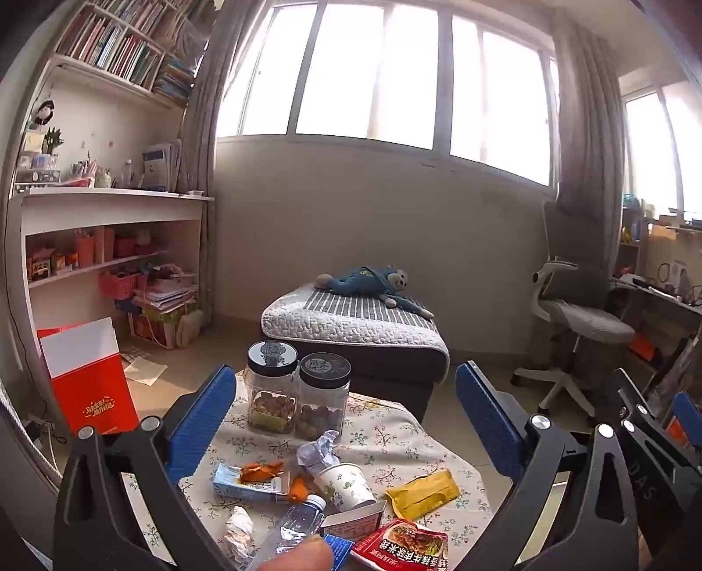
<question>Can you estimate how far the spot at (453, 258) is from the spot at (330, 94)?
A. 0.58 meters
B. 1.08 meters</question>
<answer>B</answer>
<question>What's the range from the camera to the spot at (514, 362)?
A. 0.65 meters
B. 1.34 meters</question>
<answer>B</answer>
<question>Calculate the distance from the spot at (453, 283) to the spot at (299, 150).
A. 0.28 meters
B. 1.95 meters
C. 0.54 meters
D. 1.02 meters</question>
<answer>D</answer>
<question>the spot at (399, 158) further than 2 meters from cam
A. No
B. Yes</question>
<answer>A</answer>
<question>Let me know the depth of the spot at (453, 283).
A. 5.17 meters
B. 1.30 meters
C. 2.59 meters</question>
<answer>B</answer>
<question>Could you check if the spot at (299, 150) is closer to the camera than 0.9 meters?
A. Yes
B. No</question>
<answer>B</answer>
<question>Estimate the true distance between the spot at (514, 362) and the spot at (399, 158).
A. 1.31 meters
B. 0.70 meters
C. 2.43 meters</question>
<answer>A</answer>
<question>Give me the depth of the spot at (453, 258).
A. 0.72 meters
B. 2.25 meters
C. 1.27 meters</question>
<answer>C</answer>
